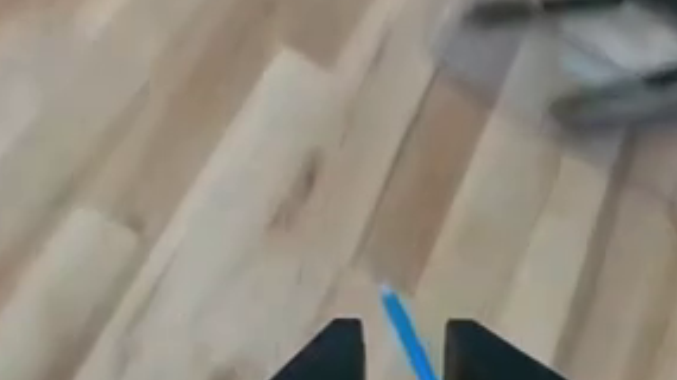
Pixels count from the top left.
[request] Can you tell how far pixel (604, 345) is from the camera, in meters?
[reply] About 0.441 meters
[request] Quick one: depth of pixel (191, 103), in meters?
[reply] About 0.422 meters
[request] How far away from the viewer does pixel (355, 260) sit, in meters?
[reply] About 0.415 meters
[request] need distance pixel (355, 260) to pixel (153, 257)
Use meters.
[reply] About 0.106 meters
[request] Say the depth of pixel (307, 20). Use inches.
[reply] About 18.3 inches
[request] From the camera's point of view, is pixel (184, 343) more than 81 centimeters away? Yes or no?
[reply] No
